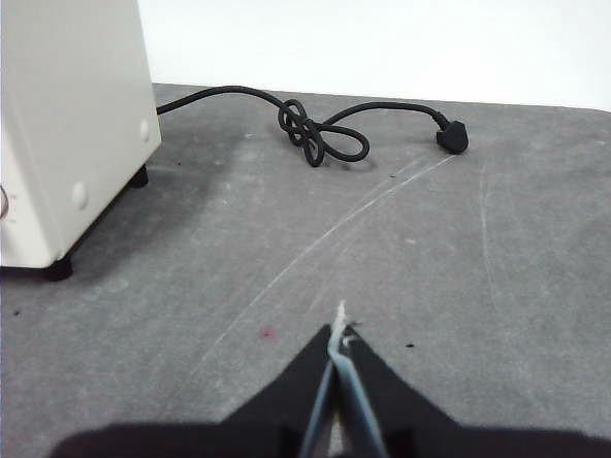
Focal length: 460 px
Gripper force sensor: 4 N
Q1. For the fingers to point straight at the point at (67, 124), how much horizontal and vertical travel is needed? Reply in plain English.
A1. You'd go 165 mm to the left and 39 mm up.

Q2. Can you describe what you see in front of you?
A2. I see a grey, scuffed surface with part of a white box-shaped appliance on the left, its black power cord loosely knotted and ending in a plug, and my gripper at the bottom of the view.

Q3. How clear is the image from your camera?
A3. The scene is brightly lit and mostly clear, but the gripper close to the camera is blurry.

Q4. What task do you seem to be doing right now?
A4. It isn't certain, but I may be about to handle the black power cord or its plug, as my gripper isn't visibly holding anything.

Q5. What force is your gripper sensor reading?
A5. My gripper force sensor reads 4 N.

